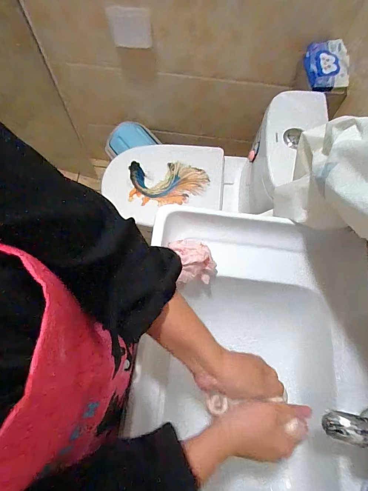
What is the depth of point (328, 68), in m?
0.815
